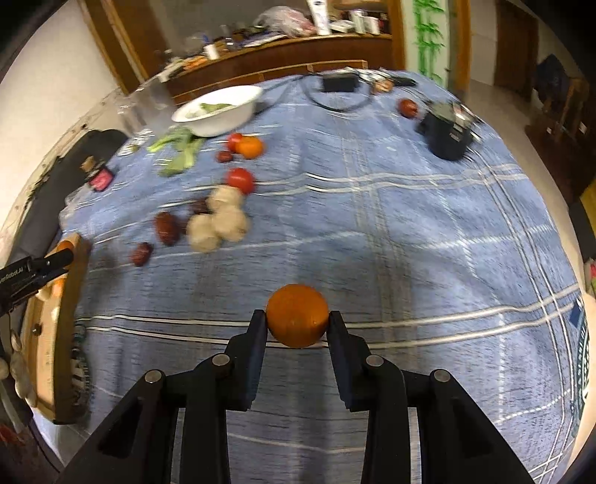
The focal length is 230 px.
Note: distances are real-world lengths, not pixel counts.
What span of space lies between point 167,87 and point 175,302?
46.71 inches

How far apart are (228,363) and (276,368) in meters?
0.08

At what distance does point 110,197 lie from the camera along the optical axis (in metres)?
0.34

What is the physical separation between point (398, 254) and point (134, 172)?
0.49 m

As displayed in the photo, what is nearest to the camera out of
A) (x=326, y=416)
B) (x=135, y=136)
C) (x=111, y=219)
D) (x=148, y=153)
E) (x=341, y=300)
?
(x=326, y=416)

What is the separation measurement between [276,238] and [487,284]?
185 millimetres

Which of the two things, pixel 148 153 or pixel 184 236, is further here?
pixel 148 153

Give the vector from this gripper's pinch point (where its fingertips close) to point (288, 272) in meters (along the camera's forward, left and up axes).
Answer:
(0.050, 0.006, 0.024)

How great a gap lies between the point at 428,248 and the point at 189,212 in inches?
9.72

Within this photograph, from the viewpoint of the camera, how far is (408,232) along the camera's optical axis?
173mm

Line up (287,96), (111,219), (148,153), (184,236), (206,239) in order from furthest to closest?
(148,153) > (287,96) > (111,219) > (184,236) > (206,239)

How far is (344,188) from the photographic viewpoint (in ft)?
0.69

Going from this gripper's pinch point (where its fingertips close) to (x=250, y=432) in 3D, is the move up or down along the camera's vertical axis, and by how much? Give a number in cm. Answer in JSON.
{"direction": "down", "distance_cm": 8.4}

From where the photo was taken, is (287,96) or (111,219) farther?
(287,96)

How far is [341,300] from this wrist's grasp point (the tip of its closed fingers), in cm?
4.4

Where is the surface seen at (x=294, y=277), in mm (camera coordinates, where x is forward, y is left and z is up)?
(176, 0, -16)

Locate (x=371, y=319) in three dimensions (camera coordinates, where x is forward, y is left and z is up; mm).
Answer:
(147, -53, -43)

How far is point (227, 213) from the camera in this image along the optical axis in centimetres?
20.0

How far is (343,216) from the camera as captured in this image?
0.639 ft

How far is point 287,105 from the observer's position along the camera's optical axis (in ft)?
1.11

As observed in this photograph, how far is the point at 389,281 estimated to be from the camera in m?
0.16

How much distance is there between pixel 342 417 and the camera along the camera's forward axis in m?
0.12

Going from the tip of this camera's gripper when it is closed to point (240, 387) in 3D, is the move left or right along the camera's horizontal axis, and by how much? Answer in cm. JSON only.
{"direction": "left", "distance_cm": 1.9}

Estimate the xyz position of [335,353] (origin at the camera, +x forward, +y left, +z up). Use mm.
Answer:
(92, -18, -42)

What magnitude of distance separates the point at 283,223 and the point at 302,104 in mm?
269

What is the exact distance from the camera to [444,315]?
13.3cm
